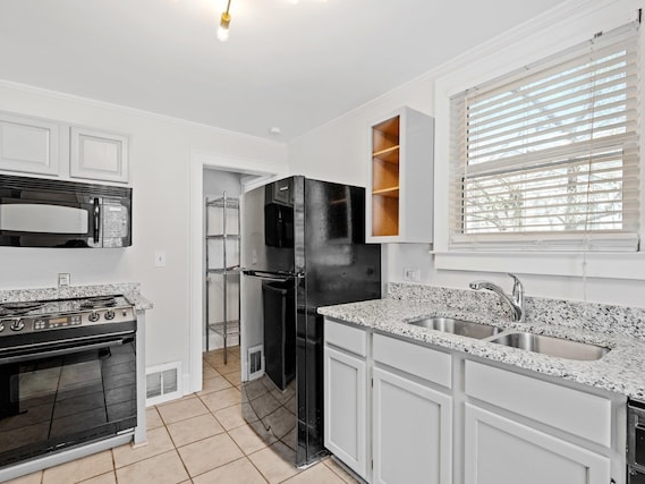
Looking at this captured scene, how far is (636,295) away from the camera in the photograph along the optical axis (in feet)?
4.71

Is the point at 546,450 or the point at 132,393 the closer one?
the point at 546,450

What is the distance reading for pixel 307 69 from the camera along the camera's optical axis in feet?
7.12

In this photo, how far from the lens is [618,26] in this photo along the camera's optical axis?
1470 millimetres

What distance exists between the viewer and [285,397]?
2115mm

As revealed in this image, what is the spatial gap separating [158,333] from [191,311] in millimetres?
313

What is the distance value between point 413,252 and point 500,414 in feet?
3.96

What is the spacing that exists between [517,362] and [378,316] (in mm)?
732

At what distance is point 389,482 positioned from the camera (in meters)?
1.64

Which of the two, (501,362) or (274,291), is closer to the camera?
(501,362)

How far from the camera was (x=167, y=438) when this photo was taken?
91.8 inches

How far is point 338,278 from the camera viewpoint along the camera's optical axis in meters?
2.20

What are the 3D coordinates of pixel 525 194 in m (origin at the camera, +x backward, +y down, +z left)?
(-1.80, -0.25, -1.07)

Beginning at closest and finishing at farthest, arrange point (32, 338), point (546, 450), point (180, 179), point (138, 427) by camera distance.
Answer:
1. point (546, 450)
2. point (32, 338)
3. point (138, 427)
4. point (180, 179)

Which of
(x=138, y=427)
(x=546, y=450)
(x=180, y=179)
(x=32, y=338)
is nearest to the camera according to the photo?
(x=546, y=450)

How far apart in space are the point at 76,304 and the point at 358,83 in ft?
8.07

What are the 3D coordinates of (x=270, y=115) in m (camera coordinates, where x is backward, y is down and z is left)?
(-2.90, -1.08, 0.45)

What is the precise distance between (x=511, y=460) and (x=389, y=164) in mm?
1701

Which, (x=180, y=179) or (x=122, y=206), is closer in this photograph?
(x=122, y=206)

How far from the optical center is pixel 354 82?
7.66 feet

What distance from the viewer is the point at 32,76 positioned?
7.37 ft

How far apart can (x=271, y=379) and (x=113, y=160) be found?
1940 millimetres

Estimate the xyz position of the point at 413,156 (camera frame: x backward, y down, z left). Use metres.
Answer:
(-2.05, -0.51, -0.54)
